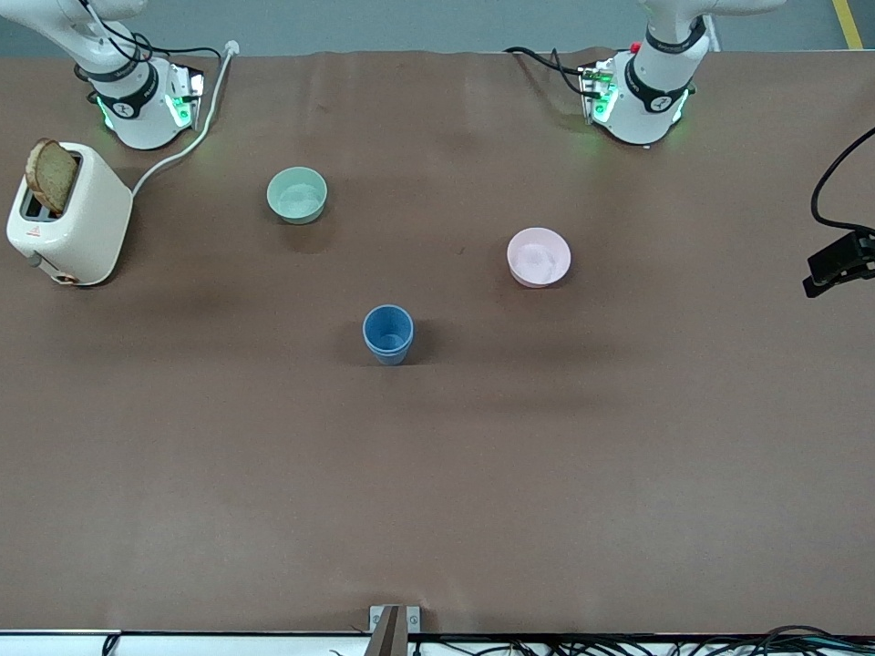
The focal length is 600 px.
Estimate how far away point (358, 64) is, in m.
1.362
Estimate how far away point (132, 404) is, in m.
1.107
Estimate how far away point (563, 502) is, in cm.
102.5
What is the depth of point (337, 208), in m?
1.241
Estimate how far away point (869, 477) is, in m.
1.028
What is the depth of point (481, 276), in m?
1.179
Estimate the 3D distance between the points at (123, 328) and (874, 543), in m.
1.370
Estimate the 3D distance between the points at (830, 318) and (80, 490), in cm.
140.9
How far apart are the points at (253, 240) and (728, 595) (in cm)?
105.2
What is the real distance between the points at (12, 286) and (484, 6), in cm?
214.5
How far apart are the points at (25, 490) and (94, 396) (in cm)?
19.2
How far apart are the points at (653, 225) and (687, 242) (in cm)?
7.3
